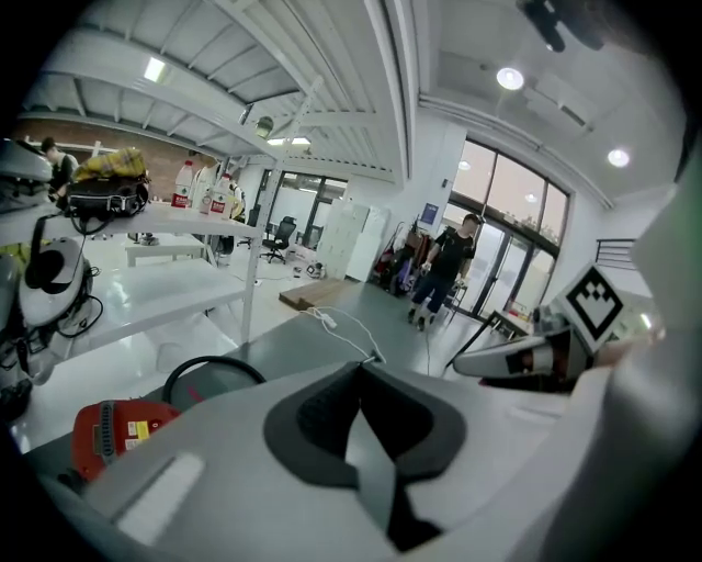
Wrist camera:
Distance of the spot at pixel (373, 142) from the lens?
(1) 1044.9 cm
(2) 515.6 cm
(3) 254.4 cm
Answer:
(3) 254.4 cm
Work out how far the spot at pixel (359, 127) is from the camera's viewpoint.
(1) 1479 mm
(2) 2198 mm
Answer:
(2) 2198 mm
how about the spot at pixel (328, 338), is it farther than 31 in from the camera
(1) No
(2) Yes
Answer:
(2) Yes
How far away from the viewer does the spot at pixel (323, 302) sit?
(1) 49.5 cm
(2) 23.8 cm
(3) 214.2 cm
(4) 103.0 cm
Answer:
(3) 214.2 cm
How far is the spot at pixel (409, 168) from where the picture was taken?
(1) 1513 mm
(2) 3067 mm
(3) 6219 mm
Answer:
(2) 3067 mm
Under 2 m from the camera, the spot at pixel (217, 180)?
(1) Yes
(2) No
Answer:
(1) Yes
